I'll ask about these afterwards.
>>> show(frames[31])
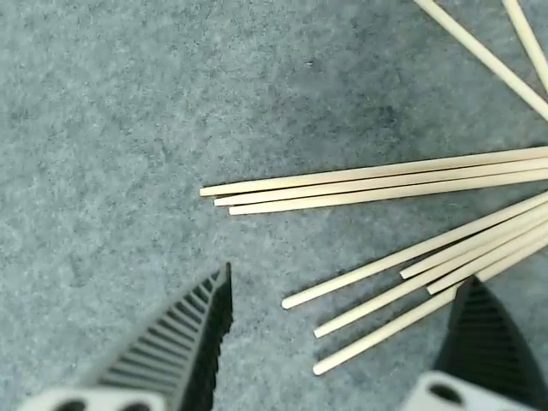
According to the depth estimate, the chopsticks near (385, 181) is 18.9 centimetres from the camera.
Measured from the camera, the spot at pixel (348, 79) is 18.5 centimetres away.
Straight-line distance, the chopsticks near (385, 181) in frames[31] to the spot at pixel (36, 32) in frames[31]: 18.7 centimetres.
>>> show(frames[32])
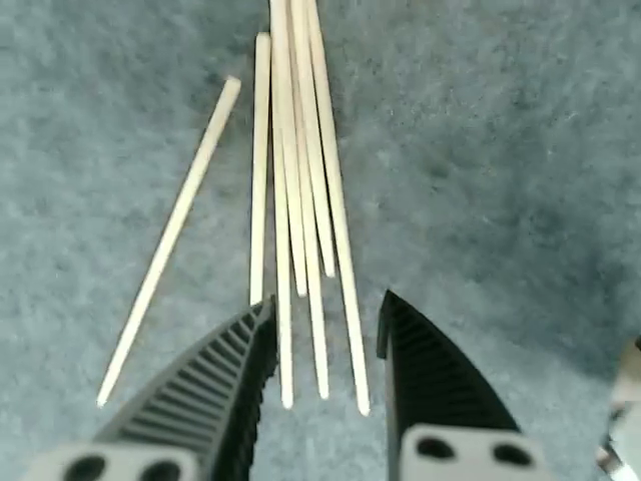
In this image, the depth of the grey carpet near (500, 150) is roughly 17.3 centimetres.
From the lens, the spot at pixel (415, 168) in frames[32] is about 17.7 centimetres away.
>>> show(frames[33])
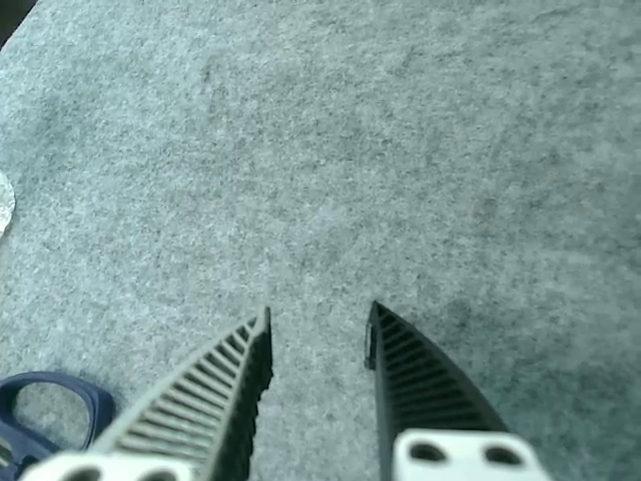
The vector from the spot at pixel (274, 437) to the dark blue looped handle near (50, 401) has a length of 10.9 centimetres.
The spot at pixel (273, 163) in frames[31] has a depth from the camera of 19.5 centimetres.
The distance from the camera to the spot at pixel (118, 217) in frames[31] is 20.6 centimetres.
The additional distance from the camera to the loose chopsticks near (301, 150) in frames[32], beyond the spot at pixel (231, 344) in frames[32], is 6.8 centimetres.
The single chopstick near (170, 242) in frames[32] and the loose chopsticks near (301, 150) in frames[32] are 6.8 centimetres apart.
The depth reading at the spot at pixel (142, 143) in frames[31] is 19.9 centimetres.
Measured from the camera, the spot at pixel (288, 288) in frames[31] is 20.4 centimetres away.
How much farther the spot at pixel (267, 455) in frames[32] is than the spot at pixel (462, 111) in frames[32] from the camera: 7.3 centimetres.
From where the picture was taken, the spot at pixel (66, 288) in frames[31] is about 21.5 centimetres away.
